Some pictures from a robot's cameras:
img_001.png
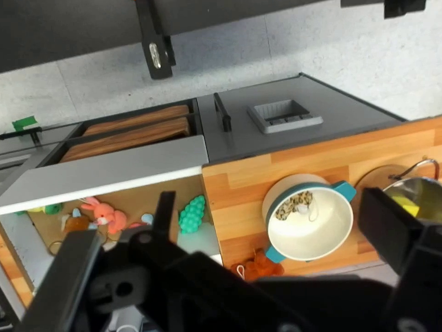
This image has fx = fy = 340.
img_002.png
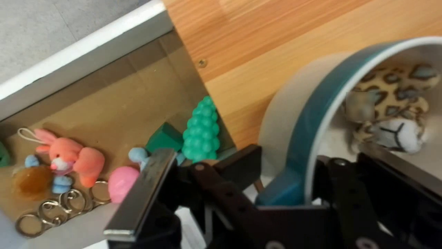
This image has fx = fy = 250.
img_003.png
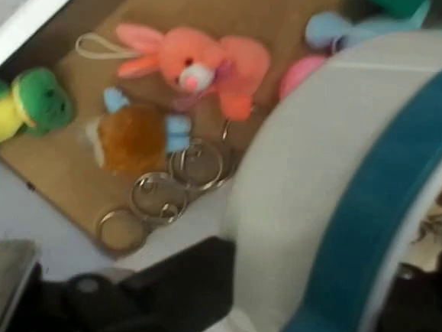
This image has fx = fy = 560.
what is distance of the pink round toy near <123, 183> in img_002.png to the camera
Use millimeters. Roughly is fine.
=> 295 millimeters
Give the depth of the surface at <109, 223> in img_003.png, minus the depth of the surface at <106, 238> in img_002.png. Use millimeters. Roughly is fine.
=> 276 millimeters
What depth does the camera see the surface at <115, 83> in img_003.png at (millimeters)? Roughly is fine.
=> 321 millimeters
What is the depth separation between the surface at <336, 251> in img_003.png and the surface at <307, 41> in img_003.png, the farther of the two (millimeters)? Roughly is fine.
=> 202 millimeters
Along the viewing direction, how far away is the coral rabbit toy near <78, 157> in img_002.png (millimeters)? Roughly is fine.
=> 294 millimeters
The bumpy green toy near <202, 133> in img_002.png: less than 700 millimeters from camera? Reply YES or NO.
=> YES
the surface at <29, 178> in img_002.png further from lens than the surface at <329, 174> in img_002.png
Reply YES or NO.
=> YES
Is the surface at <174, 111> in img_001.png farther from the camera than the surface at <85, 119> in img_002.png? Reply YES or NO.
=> YES
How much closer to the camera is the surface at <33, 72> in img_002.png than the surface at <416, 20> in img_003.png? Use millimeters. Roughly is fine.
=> 90 millimeters
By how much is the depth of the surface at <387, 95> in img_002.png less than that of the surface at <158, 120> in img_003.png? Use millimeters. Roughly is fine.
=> 159 millimeters
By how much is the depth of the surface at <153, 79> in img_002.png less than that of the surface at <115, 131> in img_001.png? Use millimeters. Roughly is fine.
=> 516 millimeters
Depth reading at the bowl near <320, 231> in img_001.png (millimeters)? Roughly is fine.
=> 501 millimeters
